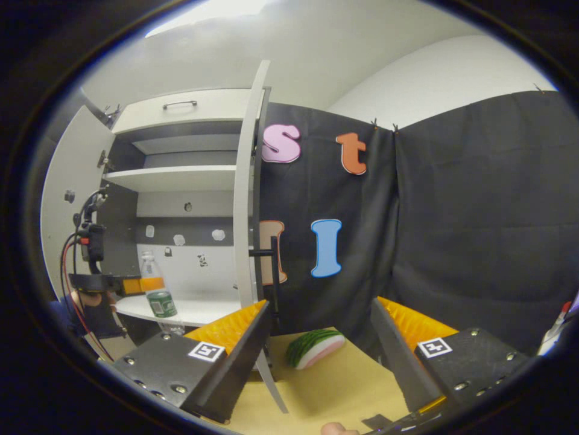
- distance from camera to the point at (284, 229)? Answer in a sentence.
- From the lens, the point at (284, 229) is about 847 mm away.
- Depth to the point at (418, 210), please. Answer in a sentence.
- In this image, the depth of the point at (418, 210) is roughly 833 mm.
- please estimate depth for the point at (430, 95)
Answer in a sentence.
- The point at (430, 95) sits 820 mm from the camera.
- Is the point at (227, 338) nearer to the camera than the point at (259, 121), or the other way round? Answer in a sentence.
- The nearer to the camera, of the point at (259, 121) and the point at (227, 338), is the point at (227, 338).
